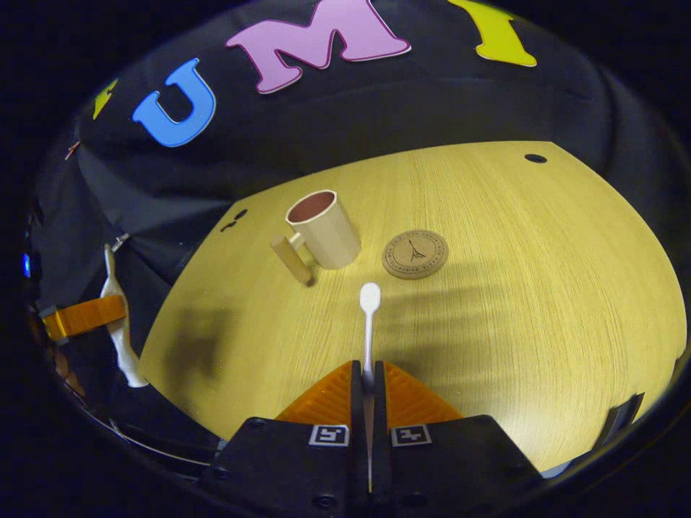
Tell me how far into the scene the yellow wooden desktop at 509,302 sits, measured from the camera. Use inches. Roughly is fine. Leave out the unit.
8

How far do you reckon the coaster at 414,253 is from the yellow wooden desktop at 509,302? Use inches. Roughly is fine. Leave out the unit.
6

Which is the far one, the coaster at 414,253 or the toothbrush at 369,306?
coaster

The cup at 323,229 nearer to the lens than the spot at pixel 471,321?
nope

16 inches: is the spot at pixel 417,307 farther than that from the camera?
nope

